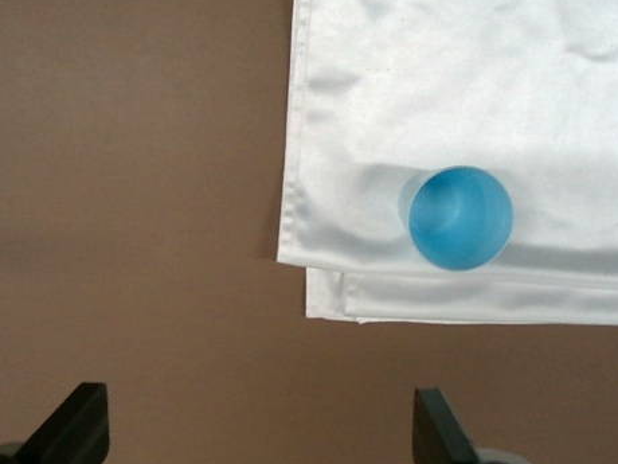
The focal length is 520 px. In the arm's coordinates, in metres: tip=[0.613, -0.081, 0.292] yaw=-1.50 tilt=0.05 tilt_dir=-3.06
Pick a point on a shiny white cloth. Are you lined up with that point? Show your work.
Shiny white cloth: at (524, 34)
Where the gripper would land: (282, 244)
Offset right in the image ≈ 0.202 m
Offset up in the image ≈ 0.169 m
Image right, in the arm's axes = (cos(yaw), sin(yaw)) = (cos(-1.50), sin(-1.50)) = (0.071, -0.997)
Image up, in the arm's axes = (-sin(yaw), cos(yaw)) = (0.997, 0.071)
Move = offset right × image right + offset up × image up = 0.202 × (0.071, -0.997) + 0.169 × (0.997, 0.071) = (0.183, -0.189) m
Target = tip + move = (0.613, -0.081) + (0.183, -0.189) = (0.796, -0.270) m
Distance to move = √(0.183² + (-0.189)²) = 0.263 m
Lined up (within 0.02 m)? 0.263 ≥ 0.02, so no
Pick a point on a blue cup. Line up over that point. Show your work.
Blue cup: at (461, 211)
Where the gripper would land: (282, 244)
Offset right in the image ≈ 0.152 m
Offset up in the image ≈ 0.024 m
Image right, in the arm's axes = (cos(yaw), sin(yaw)) = (cos(-1.50), sin(-1.50)) = (0.071, -0.997)
Image up, in the arm's axes = (-sin(yaw), cos(yaw)) = (0.997, 0.071)
Move = offset right × image right + offset up × image up = 0.152 × (0.071, -0.997) + 0.024 × (0.997, 0.071) = (0.035, -0.150) m
Target = tip + move = (0.613, -0.081) + (0.035, -0.150) = (0.648, -0.231) m
Distance to move = √(0.035² + (-0.150)²) = 0.154 m
Lined up before moving (within 0.02 m)? 0.154 ≥ 0.02, so no
